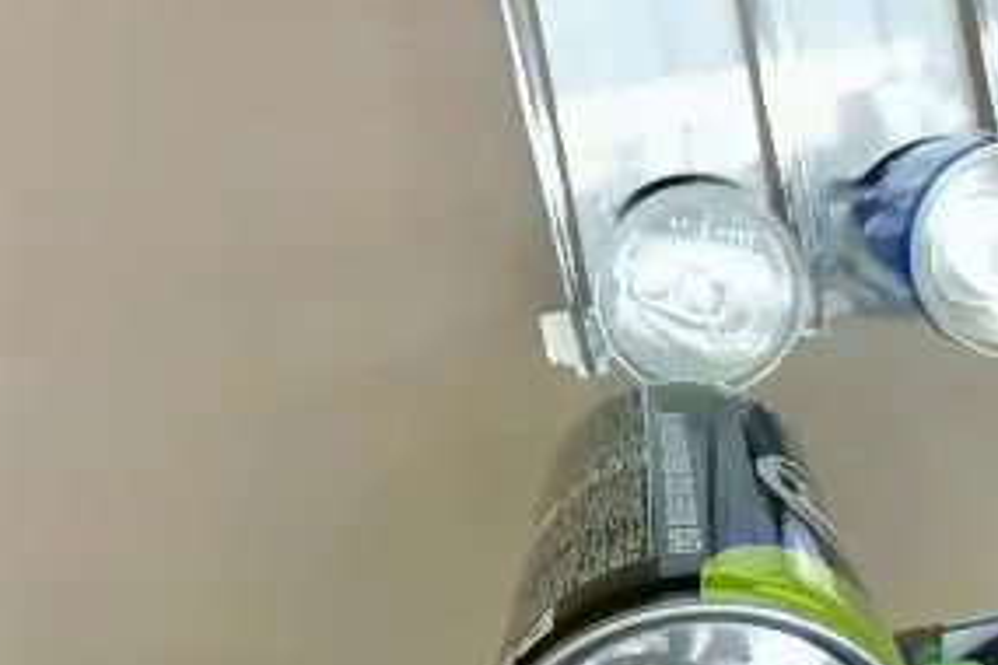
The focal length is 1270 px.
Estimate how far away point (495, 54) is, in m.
0.416
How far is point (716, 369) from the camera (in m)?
0.311
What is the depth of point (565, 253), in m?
0.430
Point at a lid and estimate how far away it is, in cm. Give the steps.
Pixel: (702, 285)
Edge pixels: (597, 283), (803, 283)
Size in pixels = 803 - 597 = 206 px
Real size ≈ 5.0 cm
Depth = focal length × real size / size in pixels = 1270 × 5.0 / 206 = 30.8 cm
